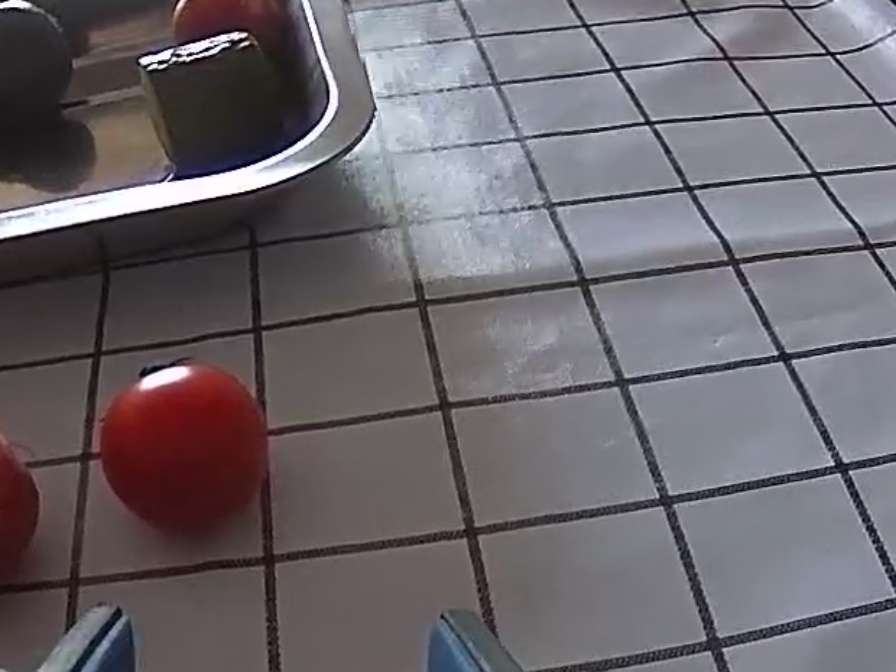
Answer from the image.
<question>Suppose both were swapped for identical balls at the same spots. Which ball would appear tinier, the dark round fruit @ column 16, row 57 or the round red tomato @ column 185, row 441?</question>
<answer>The dark round fruit</answer>
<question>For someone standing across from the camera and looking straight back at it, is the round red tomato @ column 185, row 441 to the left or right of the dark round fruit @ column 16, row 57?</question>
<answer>Left</answer>
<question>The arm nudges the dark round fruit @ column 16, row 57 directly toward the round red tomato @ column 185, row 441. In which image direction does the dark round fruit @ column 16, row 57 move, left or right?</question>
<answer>Right</answer>
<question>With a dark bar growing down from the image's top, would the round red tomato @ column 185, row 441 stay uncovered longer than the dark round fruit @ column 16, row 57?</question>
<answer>Yes</answer>
